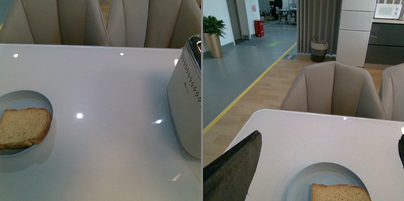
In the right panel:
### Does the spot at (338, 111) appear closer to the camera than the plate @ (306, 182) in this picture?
No

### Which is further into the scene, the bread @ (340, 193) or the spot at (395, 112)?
The spot at (395, 112)

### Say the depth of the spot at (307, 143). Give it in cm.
59.1 cm

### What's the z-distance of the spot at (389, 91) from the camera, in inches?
30.2 in

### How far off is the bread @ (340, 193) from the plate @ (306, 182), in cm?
9.9 cm

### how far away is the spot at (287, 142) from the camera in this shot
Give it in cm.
59.9 cm

